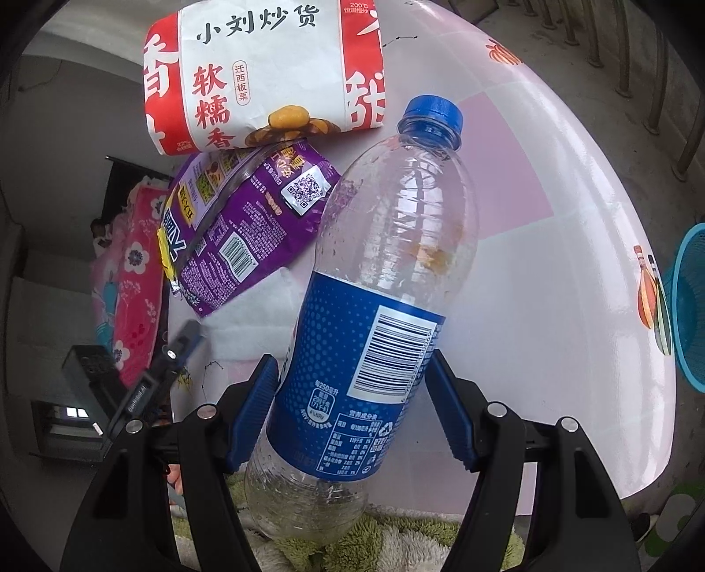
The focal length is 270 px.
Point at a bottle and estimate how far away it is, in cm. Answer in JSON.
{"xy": [397, 233], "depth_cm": 7.8}
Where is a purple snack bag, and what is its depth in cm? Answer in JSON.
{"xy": [241, 215], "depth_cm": 15.7}
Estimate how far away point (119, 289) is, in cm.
144.3
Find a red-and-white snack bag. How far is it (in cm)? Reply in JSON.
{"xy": [236, 74], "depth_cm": 9.9}
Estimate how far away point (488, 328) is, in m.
0.104
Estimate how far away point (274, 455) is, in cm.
9.0
